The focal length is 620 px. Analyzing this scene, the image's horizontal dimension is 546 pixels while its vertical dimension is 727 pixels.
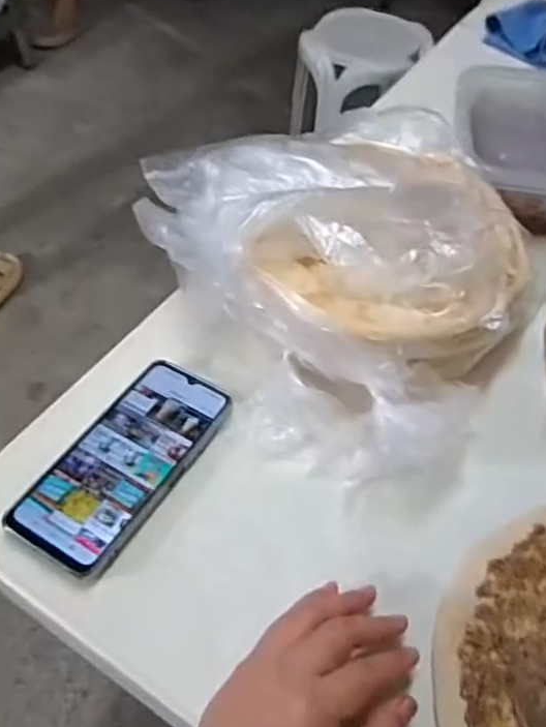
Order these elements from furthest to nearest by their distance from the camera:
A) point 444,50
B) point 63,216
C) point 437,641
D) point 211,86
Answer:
point 211,86 > point 63,216 > point 444,50 > point 437,641

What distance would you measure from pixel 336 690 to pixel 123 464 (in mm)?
214

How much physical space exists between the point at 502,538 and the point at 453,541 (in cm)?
3.3

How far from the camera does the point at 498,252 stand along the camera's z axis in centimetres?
49.9

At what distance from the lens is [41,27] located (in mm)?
2247

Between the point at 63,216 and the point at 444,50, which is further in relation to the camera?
the point at 63,216

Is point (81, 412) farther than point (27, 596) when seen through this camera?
Yes

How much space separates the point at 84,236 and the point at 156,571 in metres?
1.443

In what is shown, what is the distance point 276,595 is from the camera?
401 mm

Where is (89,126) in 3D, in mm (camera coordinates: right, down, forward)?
(-600, -775, 2076)

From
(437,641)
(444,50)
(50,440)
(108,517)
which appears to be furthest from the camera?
(444,50)

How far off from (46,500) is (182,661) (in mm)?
142

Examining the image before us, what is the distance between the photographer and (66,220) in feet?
5.542

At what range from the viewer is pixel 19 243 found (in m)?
1.645

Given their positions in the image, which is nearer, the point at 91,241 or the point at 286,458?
the point at 286,458

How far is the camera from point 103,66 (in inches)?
89.23

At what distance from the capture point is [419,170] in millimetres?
558

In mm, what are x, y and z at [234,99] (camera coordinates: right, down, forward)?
(-135, -927, 2216)

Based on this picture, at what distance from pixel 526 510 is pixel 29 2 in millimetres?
2441

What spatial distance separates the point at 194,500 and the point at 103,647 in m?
0.109

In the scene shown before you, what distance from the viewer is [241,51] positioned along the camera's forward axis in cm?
223.8

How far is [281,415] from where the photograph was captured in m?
0.474

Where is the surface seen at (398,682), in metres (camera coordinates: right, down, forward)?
(0.069, 0.175, 0.336)
